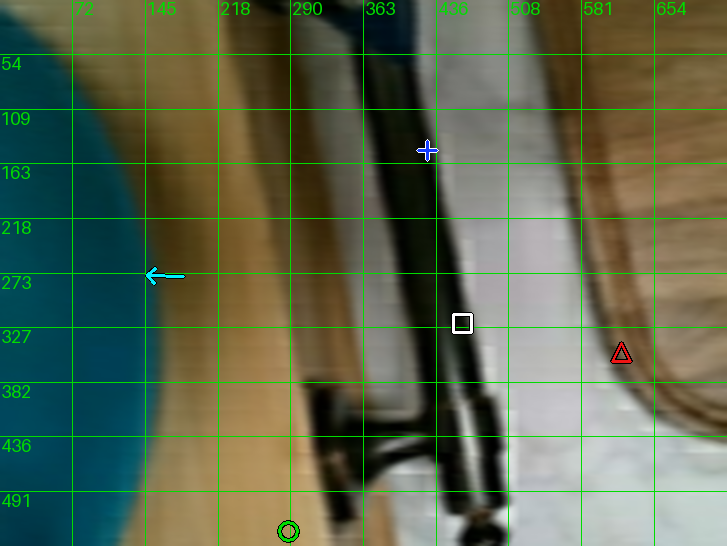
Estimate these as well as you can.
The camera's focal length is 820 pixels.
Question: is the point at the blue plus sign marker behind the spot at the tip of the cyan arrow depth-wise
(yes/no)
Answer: Yes

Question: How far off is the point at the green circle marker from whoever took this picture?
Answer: 22.5 cm

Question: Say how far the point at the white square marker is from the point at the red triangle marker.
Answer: 9.4 cm

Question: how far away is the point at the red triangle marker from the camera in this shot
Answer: 32.4 cm

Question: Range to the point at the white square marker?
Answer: 26.6 cm

